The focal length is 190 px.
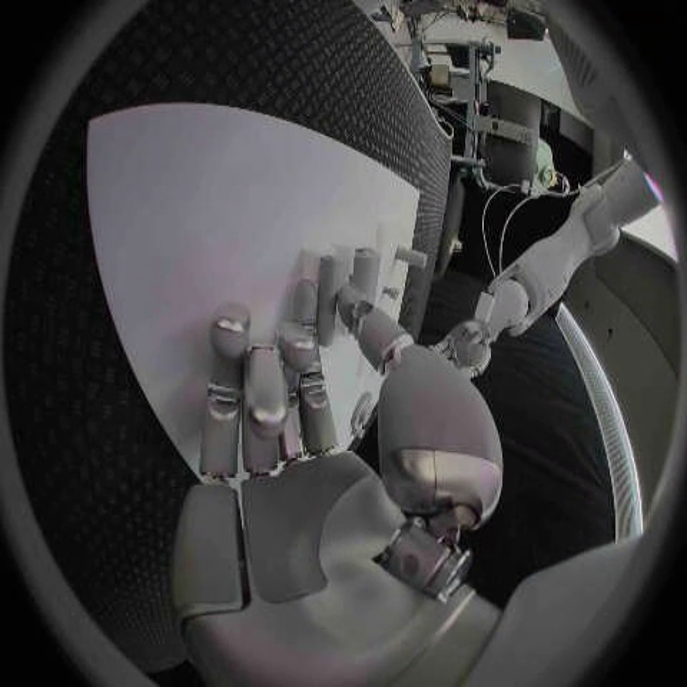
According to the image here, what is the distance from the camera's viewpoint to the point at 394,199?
0.21 meters

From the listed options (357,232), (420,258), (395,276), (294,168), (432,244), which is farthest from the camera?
(432,244)

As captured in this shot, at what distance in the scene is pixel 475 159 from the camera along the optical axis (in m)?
0.70

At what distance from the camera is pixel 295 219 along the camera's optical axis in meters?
0.11

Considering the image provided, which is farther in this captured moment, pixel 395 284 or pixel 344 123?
pixel 395 284

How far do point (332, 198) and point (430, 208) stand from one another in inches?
14.22

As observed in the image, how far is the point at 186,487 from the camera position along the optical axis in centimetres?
9.4

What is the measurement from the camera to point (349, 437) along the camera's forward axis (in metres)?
0.35

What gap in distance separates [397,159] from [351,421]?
1.079 ft

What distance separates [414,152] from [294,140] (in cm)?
24.6

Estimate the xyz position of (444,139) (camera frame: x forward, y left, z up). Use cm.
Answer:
(35.1, -26.9, 41.8)

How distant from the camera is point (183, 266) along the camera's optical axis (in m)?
0.07

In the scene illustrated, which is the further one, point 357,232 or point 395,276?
point 395,276

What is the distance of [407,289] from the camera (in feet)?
1.28

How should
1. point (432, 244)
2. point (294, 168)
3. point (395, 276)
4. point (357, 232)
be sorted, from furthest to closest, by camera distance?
1. point (432, 244)
2. point (395, 276)
3. point (357, 232)
4. point (294, 168)

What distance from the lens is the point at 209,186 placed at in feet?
0.22

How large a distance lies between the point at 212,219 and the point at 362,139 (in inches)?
5.73

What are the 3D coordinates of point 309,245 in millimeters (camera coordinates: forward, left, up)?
(130, 22, 55)

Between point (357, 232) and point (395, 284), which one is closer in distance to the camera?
point (357, 232)

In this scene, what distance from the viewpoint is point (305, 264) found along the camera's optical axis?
13.3 cm

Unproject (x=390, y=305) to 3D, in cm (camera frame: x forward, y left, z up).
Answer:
(30.4, -8.0, 4.6)

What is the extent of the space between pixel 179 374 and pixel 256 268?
0.209 feet

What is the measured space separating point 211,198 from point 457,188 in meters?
1.50
